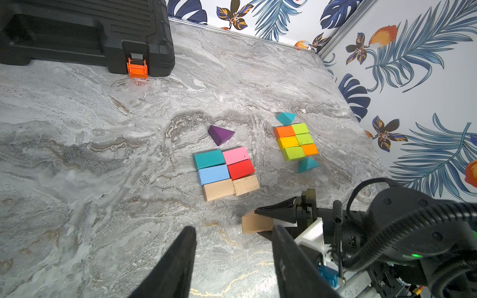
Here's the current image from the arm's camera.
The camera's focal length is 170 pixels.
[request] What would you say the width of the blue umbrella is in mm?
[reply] I'd need a view that shows the blue umbrella, and this one doesn't.
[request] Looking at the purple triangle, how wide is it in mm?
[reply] 50 millimeters.
